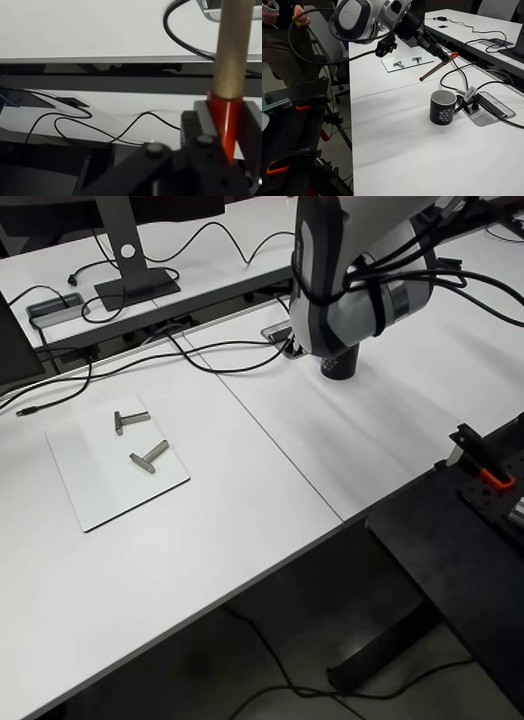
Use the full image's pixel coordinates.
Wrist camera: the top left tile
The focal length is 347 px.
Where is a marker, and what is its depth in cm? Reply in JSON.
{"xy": [235, 27], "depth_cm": 15.2}
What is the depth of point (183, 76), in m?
0.777
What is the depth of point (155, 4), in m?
0.476
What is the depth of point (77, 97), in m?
0.965
